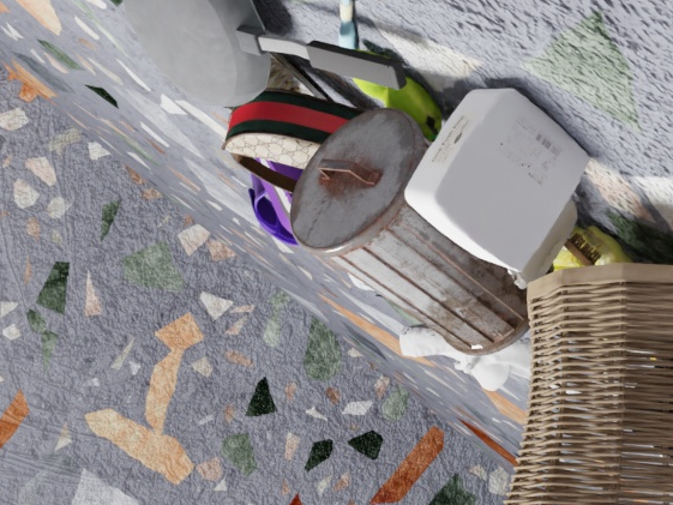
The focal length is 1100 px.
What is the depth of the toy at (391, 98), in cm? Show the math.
Edges: (353, 79), (436, 137)
True span across the view ~ 8.4 cm
Apparent span = sqrt((436 - 353)**2 + (137 - 79)**2) = 101 px
Distance = focal length * true span / apparent span = 1100 * 8.4 / 101 = 91.5 cm
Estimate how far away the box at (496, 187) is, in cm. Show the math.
Edges: (435, 137), (572, 233)
True span across the view ~ 12.4 cm
Apparent span = sqrt((572 - 435)**2 + (233 - 137)**2) = 167 px
Distance = focal length * true span / apparent span = 1100 * 12.4 / 167 = 81.7 cm
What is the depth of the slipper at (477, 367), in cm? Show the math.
Edges: (400, 352), (532, 364)
True span across the view ~ 15.2 cm
Apparent span = sqrt((532 - 400)**2 + (364 - 352)**2) = 133 px
Distance = focal length * true span / apparent span = 1100 * 15.2 / 133 = 125.7 cm
